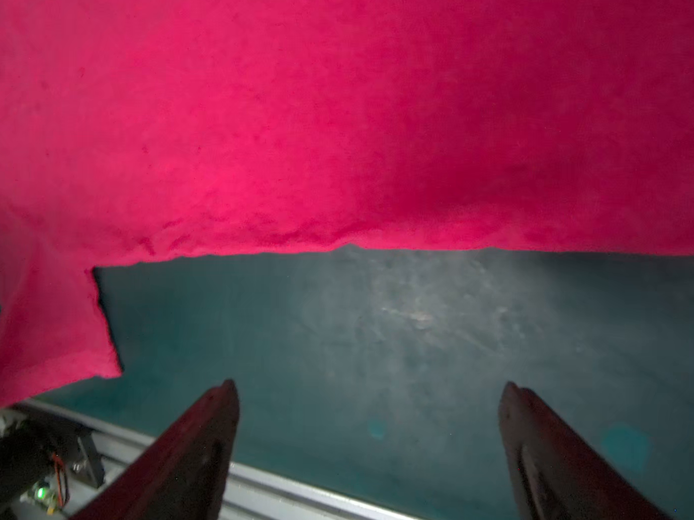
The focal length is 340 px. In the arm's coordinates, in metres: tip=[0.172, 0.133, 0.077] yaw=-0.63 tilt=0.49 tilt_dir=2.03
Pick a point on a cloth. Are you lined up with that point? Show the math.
Cloth: pixel (195, 88)
Going straight down, the gripper lands at: (422, 298)
Offset right in the picture ≈ -0.130 m
Offset up in the picture ≈ 0.091 m
Picture right, in the arm's axes = (cos(yaw), sin(yaw)) = (cos(-0.63), sin(-0.63)) = (0.808, -0.589)
Picture up, in the arm's axes = (-sin(yaw), cos(yaw)) = (0.589, 0.808)
Move = offset right × picture right + offset up × picture up = -0.130 × (0.808, -0.589) + 0.091 × (0.589, 0.808) = (-0.051, 0.150) m
New position = tip + move = (0.172, 0.133) + (-0.051, 0.150) = (0.121, 0.283) m
Distance to move = √((-0.051)² + 0.150²) = 0.158 m
Lined up (within 0.02 m)? 0.158 ≥ 0.02, so no
